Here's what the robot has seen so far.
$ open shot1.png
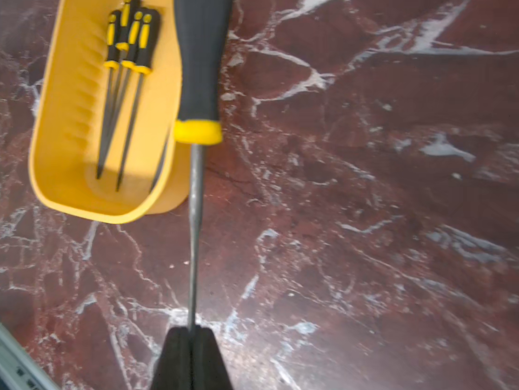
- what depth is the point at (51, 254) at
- I'd estimate 32.3cm.
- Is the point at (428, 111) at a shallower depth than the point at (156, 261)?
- yep
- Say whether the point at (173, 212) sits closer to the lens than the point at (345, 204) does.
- nope
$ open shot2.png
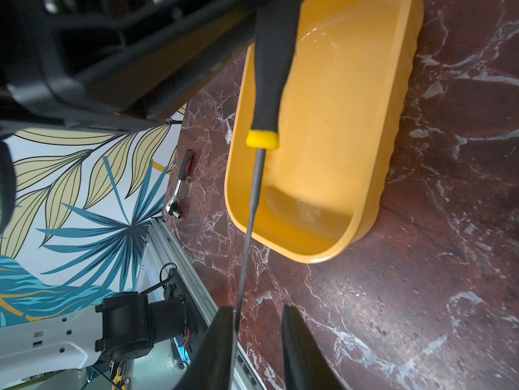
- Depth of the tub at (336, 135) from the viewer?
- The depth is 22.8cm.
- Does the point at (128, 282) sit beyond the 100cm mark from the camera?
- nope
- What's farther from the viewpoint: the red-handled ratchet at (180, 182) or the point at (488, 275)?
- The red-handled ratchet at (180, 182) is farther.
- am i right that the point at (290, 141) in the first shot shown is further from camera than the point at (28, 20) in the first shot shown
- nope
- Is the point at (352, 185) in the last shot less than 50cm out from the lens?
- yep
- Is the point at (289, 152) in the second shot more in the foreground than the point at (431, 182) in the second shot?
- nope
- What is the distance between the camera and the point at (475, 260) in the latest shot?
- Its depth is about 15.1cm.
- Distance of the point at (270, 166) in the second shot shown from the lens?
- 29.0cm or so.
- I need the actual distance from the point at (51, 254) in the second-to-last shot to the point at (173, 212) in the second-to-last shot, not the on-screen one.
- ~17.2cm
